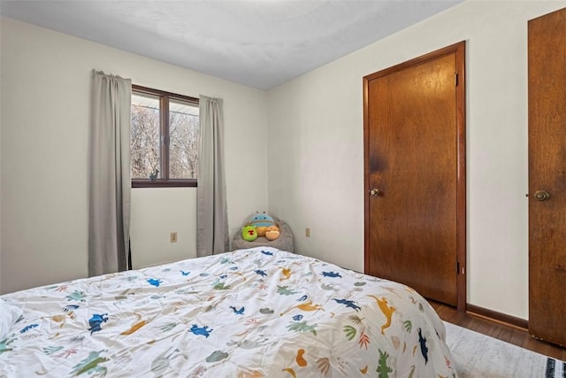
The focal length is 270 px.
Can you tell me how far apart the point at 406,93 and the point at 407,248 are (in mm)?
1440

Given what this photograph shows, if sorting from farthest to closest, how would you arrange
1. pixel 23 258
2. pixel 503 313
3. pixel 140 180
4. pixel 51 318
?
1. pixel 140 180
2. pixel 23 258
3. pixel 503 313
4. pixel 51 318

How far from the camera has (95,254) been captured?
267 centimetres

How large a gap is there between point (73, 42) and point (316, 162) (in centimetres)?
278

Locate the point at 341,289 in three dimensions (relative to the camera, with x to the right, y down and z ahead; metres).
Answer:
(0.27, 0.46, 1.25)

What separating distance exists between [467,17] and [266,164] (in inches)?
110

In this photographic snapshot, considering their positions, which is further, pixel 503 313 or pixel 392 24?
pixel 392 24

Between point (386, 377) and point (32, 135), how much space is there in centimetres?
319

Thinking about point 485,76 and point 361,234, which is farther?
point 361,234

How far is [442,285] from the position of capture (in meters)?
2.30

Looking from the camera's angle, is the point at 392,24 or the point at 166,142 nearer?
the point at 392,24

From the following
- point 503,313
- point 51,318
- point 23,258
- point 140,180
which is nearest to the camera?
point 51,318

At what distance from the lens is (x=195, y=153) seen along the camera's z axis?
136 inches

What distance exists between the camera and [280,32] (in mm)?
2551

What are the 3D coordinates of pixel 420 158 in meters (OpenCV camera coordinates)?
(1.22, -0.28, 2.43)

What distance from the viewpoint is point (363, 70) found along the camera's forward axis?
114 inches

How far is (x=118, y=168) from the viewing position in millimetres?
2816

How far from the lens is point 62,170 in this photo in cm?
257

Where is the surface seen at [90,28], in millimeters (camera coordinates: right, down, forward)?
(-1745, -1452, 2477)

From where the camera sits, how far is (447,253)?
7.43ft

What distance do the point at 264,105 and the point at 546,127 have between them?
3.21m

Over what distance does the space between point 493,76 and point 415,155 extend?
2.56 feet

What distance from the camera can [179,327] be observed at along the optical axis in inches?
38.8
